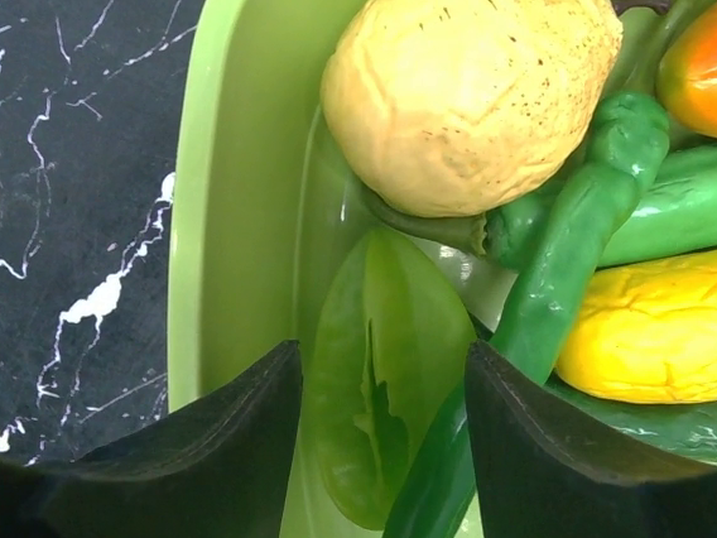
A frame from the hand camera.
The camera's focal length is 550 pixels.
The direct distance between the green leaf at <376, 298> and pixel <23, 448> works out to seventeen centimetres.
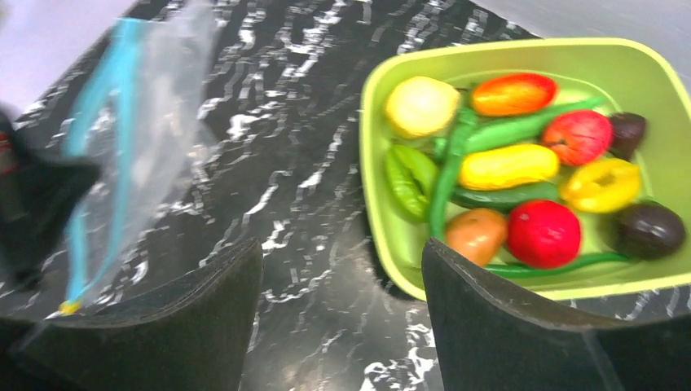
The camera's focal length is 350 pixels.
The direct distance between pixel <155, 82> and the lime-green tray at <375, 186> works out to thirty-five centimetres.
